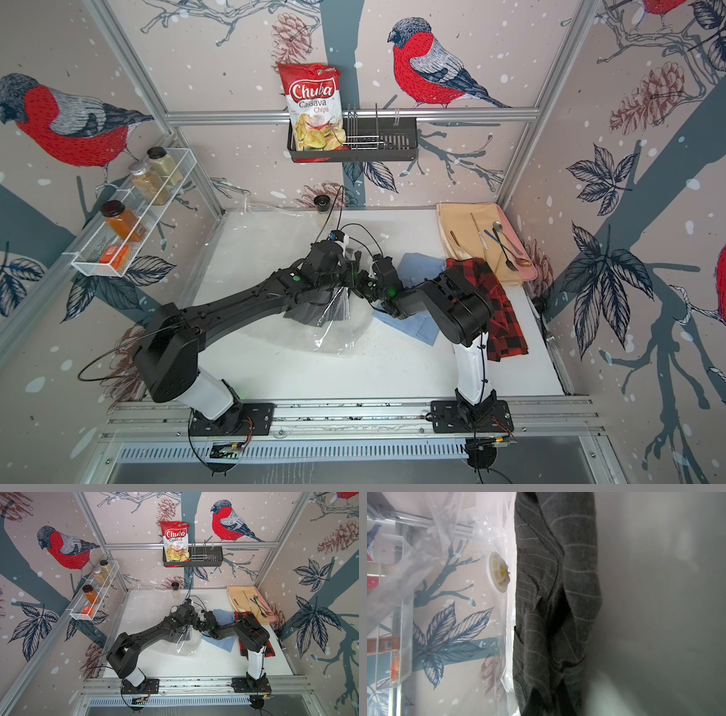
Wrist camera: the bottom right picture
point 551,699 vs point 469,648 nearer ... point 551,699
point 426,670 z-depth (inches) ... 19.5
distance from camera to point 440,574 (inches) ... 21.0
